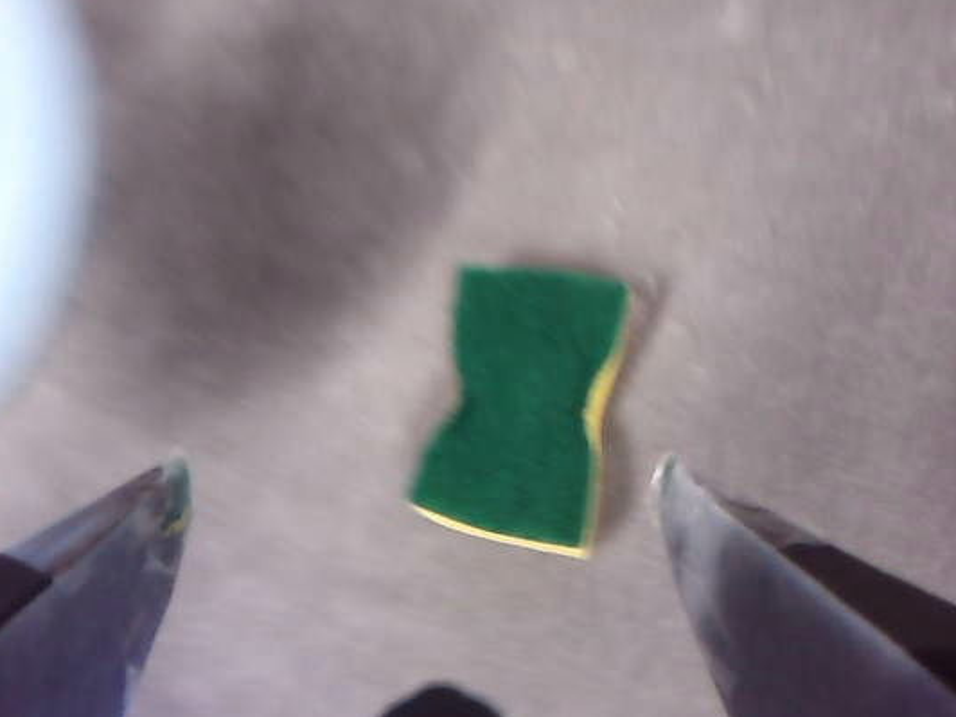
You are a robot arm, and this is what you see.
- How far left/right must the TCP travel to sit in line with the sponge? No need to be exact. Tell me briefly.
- From here, 3 centimeters to the right.
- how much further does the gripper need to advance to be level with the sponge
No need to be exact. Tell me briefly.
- Roughly 14 centimeters.
